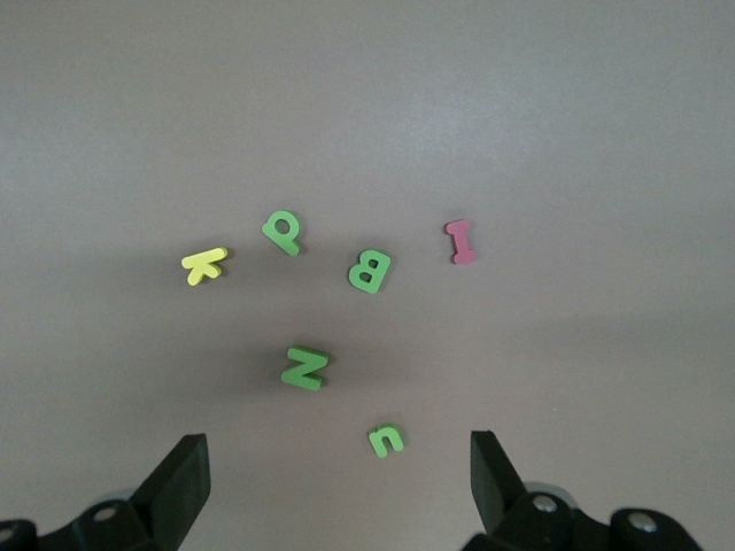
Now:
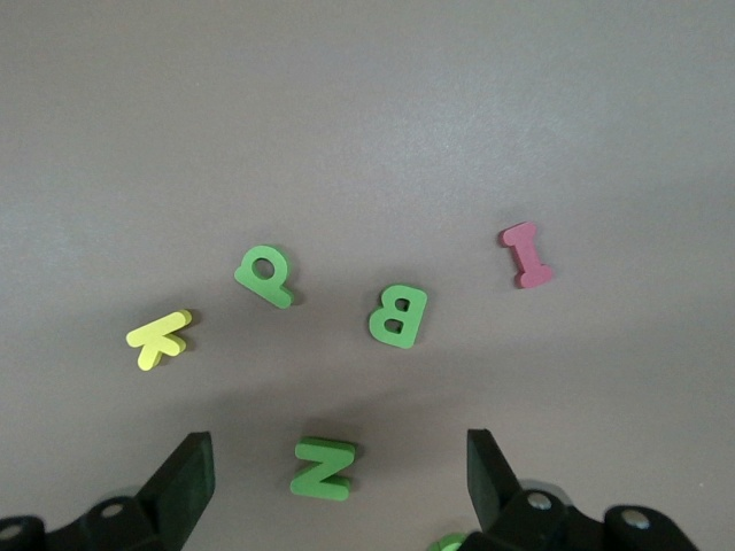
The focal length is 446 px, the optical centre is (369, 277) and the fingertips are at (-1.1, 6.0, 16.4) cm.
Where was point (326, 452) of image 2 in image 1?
[308, 356]
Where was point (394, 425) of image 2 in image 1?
[357, 345]
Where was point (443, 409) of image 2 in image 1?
[392, 339]
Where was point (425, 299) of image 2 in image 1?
[389, 262]
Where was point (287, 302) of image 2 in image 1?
[295, 251]
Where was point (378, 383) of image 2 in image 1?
[350, 315]
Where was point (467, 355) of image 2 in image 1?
[413, 304]
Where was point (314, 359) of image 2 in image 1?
[308, 293]
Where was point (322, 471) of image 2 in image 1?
[304, 368]
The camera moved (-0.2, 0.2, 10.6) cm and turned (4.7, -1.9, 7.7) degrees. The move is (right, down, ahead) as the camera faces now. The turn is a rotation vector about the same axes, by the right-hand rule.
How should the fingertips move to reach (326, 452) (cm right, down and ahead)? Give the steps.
Same point in image 1: (308, 356)
Lens distortion: small
Corrected for the turn = (308, 356) rotated by (-4.7, 1.9, -7.7) degrees = (336, 401)
Parallax in y = 401 - 452 = -51 px
Pixels from centre = 401 - 277 = 124 px
Depth = (focal length * move down - pixels from centre * move ahead) / parallax = (446 * 0.2 - 124 * 10.6) / (-51) = (89.2 - 1314.4) / (-51) = -1225.2 / (-51) = 24.0 cm
Right of the camera ~ -2.4 cm
Down from the camera ~ 9.5 cm
Offset = (right, down, depth) - fingertips = (-2.4, 9.5, 24.0) - (-1.1, 6.0, 16.4) = (-1.3, 3.5, 7.6) cm
Between the fingers? no
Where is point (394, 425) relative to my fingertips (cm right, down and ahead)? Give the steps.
Same point in image 1: (357, 345)
Lens distortion: small
Corrected for the turn = (357, 345) rotated by (-4.7, 1.9, -7.7) degrees = (384, 383)
Parallax in y = 383 - 425 = -42 px
Pixels from centre = 383 - 277 = 106 px
Depth = (focal length * move down - pixels from centre * move ahead) / parallax = (446 * 0.2 - 106 * 10.6) / (-42) = (89.2 - 1123.6) / (-42) = -1034.4 / (-42) = 24.6 cm
Right of the camera = (x - centre x) * depth / focal length = (394 - 369) * 24.6 / 446 = 1.4 cm
Down from the camera = (y - centre y) * depth / focal length = (425 - 277) * 24.6 / 446 = 8.2 cm
Offset = (right, down, depth) - fingertips = (1.4, 8.2, 24.6) - (-1.1, 6.0, 16.4) = (2.5, 2.2, 8.2) cm
Between the fingers? no
